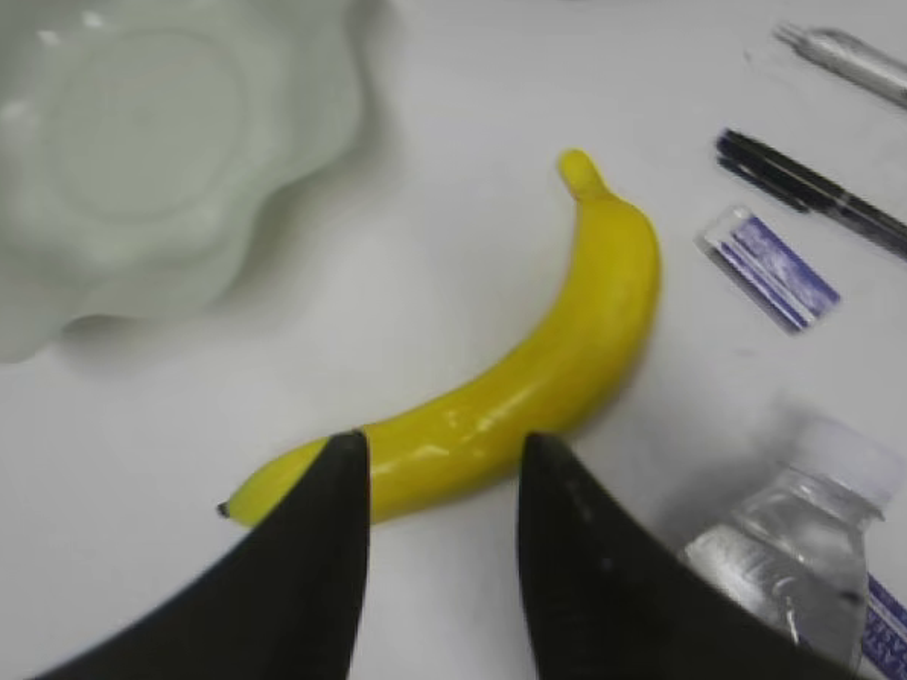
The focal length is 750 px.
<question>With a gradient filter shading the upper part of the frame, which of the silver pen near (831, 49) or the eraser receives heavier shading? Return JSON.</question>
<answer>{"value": "the silver pen"}</answer>
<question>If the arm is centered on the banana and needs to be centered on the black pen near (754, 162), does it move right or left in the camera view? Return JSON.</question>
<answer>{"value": "right"}</answer>
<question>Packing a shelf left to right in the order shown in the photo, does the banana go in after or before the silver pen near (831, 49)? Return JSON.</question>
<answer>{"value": "before"}</answer>
